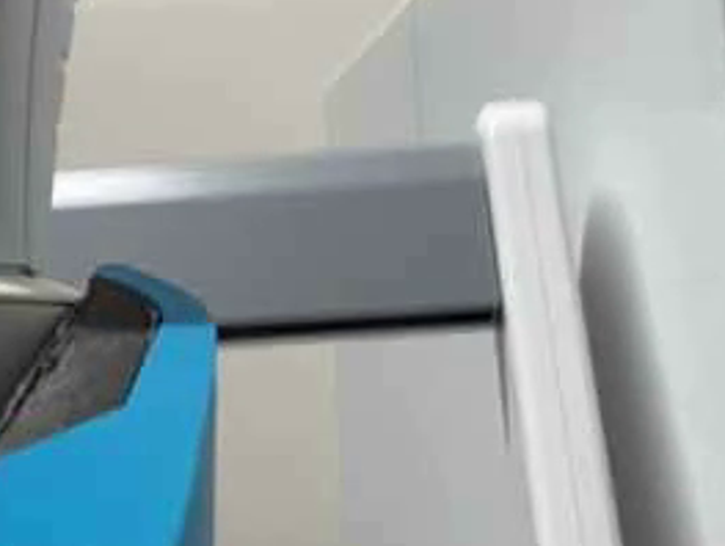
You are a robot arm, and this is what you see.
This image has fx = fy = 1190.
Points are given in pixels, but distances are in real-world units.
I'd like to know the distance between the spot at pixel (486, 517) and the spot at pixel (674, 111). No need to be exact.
About 0.16 metres apart.
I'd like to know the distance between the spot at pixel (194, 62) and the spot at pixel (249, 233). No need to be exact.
About 0.74 metres apart.
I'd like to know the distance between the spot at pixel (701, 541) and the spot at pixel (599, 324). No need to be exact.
About 0.07 metres apart.
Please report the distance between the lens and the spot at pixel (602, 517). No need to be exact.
Estimated at 0.29 metres.
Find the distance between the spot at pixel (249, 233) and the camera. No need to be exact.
About 0.33 metres from the camera.
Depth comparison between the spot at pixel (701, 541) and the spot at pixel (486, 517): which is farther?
The spot at pixel (486, 517), by depth.
